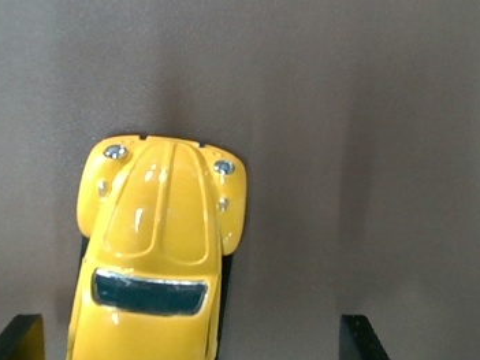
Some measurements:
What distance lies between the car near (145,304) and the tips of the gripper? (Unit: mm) 33 mm
